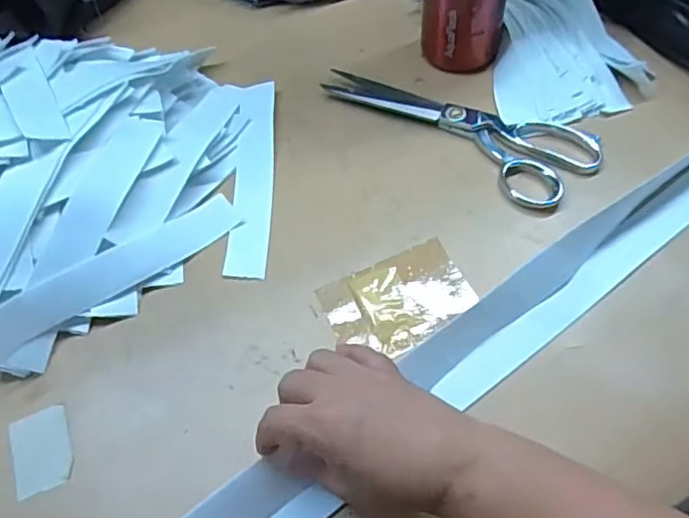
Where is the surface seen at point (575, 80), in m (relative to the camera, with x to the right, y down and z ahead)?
(0.200, -0.155, 0.520)

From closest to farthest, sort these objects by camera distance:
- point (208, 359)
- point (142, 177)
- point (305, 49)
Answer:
point (208, 359) → point (142, 177) → point (305, 49)

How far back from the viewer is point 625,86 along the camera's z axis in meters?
0.53

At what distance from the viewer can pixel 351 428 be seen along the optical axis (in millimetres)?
290

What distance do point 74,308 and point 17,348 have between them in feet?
0.14

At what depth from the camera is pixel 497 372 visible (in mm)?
386

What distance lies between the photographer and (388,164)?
0.50 meters

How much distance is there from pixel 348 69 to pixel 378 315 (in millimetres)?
260

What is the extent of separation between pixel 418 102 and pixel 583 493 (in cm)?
36.1

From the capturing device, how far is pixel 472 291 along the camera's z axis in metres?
0.42

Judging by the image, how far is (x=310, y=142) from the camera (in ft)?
1.68

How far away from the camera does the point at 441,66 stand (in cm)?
56.1

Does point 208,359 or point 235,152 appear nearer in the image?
point 208,359

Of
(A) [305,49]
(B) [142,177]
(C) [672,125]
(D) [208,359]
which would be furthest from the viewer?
(A) [305,49]

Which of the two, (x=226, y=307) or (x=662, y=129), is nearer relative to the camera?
(x=226, y=307)

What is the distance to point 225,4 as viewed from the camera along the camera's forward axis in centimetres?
64.7

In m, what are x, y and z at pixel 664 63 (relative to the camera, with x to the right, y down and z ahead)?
(0.292, -0.178, 0.547)

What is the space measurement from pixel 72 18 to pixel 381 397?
0.51 m

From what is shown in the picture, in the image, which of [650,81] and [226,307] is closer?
[226,307]

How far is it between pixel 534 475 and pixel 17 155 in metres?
0.38

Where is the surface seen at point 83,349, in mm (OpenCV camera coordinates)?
(-181, 62, 416)

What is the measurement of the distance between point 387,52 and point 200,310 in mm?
316

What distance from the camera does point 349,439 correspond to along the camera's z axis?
0.29 metres
